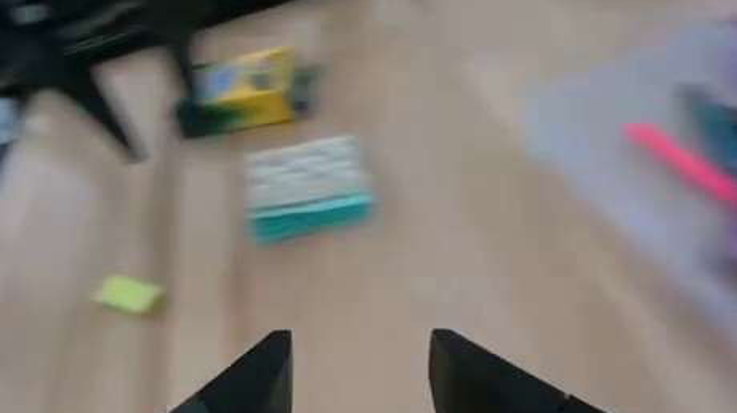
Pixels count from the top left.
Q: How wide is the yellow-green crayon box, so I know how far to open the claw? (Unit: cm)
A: 8.0 cm.
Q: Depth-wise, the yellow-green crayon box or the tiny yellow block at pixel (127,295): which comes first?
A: The tiny yellow block.
